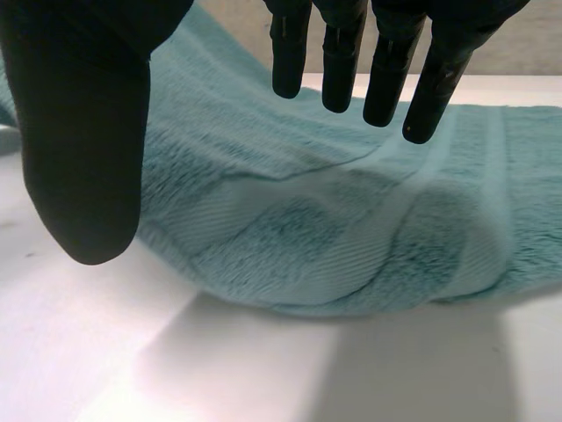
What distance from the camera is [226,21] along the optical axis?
80.0 centimetres

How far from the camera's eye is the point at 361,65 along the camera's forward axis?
70.6 cm

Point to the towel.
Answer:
(334, 229)

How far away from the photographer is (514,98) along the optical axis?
479mm

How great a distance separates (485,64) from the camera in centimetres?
60.8

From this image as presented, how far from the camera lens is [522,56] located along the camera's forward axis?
1.900 feet

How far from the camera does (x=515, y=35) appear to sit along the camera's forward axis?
1.875 feet

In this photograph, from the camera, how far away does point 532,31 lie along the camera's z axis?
0.559 meters
